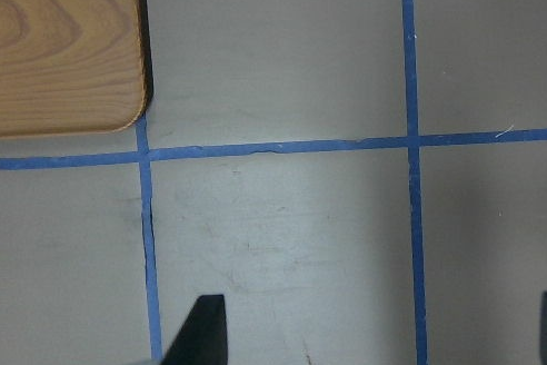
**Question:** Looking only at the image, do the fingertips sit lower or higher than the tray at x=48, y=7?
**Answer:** lower

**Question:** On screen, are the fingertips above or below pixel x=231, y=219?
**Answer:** below

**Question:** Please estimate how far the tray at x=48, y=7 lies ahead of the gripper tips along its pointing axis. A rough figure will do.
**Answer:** 12 in

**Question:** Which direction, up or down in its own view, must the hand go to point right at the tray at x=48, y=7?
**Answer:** up

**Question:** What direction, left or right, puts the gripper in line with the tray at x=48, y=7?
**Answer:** left

